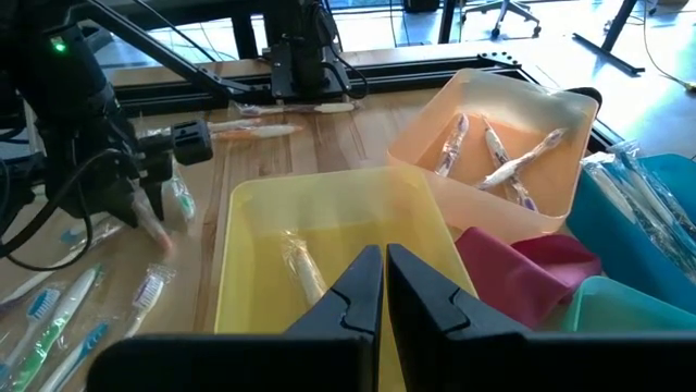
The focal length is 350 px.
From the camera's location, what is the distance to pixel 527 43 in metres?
2.95

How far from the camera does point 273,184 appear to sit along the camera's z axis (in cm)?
34.2

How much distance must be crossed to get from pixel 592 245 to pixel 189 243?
1.345 ft

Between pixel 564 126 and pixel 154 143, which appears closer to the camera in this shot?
pixel 154 143

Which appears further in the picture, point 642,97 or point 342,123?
point 642,97

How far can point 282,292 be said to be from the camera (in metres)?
0.33

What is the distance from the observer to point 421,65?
0.64m

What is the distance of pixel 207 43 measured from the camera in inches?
85.56

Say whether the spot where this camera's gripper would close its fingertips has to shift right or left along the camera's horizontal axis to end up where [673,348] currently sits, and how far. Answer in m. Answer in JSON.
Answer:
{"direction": "right", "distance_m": 0.021}

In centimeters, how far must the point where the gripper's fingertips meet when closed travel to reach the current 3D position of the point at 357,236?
26.6

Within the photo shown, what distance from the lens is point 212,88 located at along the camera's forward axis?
53.7cm

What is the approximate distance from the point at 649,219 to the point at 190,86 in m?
0.63

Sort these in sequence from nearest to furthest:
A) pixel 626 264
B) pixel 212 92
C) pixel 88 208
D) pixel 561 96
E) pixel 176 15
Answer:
1. pixel 88 208
2. pixel 626 264
3. pixel 561 96
4. pixel 212 92
5. pixel 176 15

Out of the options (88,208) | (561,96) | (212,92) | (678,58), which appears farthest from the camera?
(678,58)

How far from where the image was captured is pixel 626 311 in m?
0.26

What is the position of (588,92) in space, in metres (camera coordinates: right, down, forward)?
(0.345, -0.152, 0.514)

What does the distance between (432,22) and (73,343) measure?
11.689 ft

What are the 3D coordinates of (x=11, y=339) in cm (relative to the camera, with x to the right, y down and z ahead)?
(-28.4, 11.9, 28.9)

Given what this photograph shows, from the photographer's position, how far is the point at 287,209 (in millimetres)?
363

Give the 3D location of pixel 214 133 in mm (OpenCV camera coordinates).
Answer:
(-199, -88, 499)

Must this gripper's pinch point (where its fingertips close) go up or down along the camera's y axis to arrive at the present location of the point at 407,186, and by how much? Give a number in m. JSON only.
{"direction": "up", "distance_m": 0.027}

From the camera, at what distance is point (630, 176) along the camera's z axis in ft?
1.12

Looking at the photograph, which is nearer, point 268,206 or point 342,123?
point 268,206

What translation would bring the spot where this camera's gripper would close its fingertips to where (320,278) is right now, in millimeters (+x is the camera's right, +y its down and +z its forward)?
(-43, 59, 220)

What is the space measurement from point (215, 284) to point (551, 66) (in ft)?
9.81

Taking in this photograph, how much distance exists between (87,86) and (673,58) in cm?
372.3

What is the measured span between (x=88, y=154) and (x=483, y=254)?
0.33 meters
